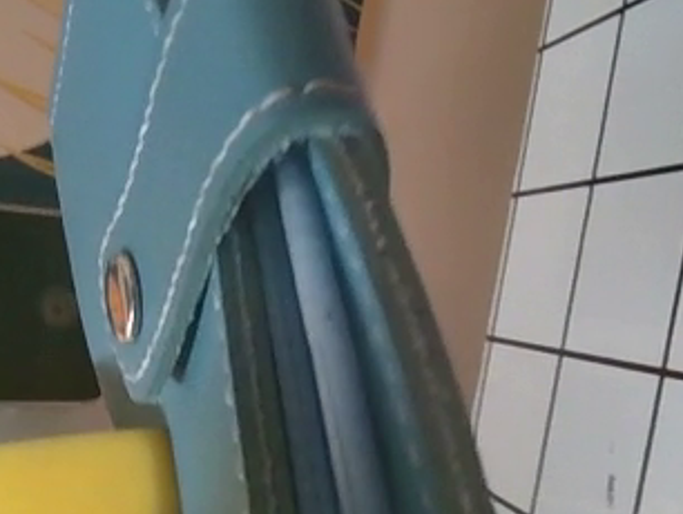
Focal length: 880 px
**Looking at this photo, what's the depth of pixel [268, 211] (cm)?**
7.5 centimetres

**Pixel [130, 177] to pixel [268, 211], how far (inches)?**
1.1 inches

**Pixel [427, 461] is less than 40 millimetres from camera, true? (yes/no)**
no

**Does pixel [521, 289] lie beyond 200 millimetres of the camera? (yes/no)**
yes

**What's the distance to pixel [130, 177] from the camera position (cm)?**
9.6 centimetres

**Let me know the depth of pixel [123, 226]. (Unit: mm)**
99 millimetres

